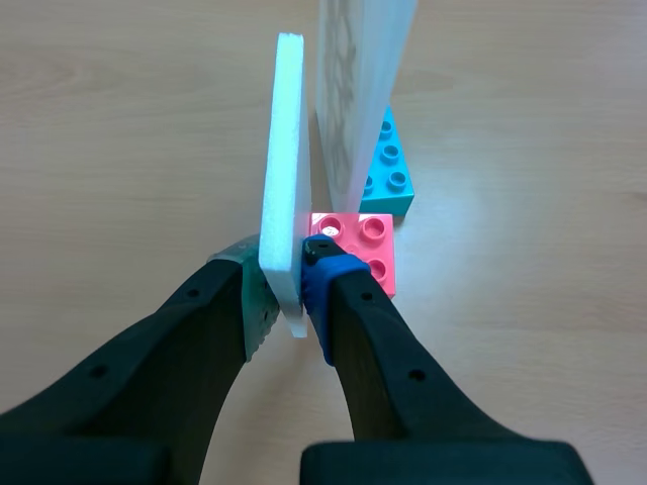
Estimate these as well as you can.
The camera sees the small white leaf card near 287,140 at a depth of 81 millimetres.
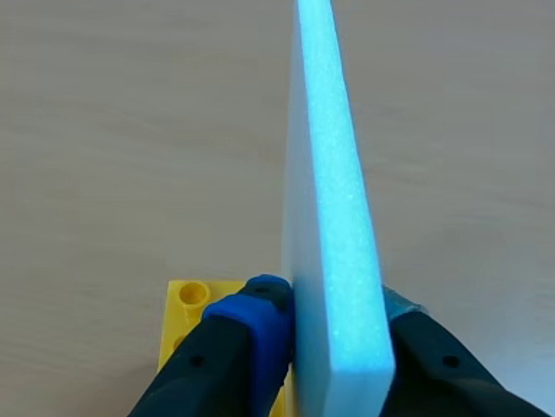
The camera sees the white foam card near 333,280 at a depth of 66 millimetres.
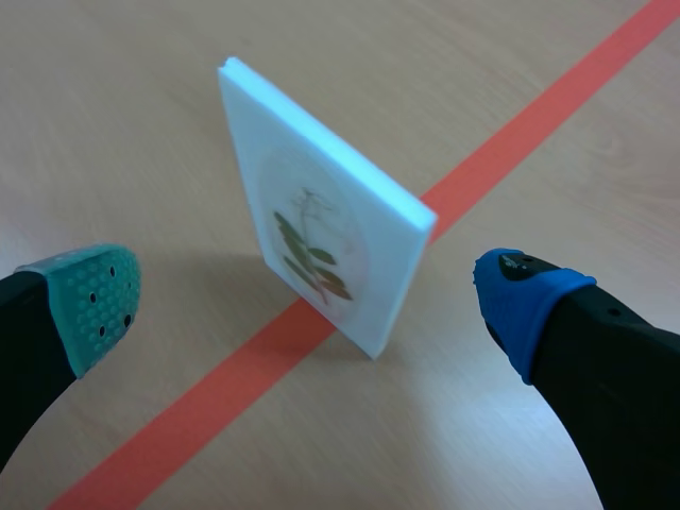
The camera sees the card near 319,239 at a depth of 119 millimetres.
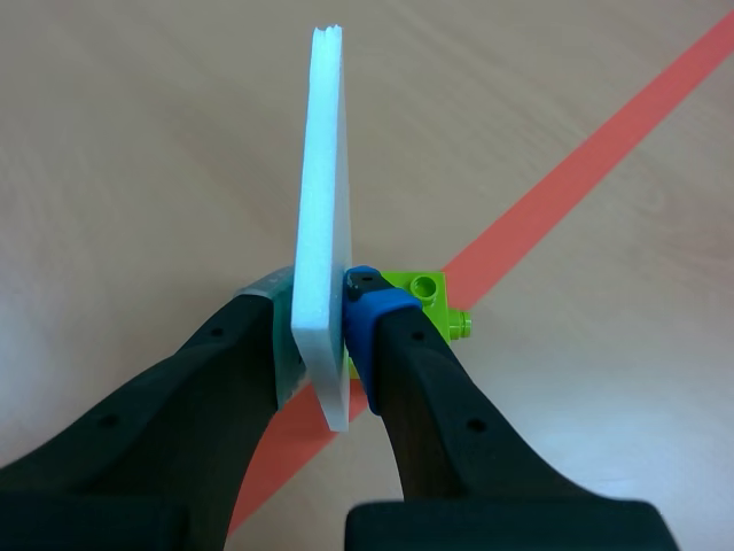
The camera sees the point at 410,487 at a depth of 81 millimetres.
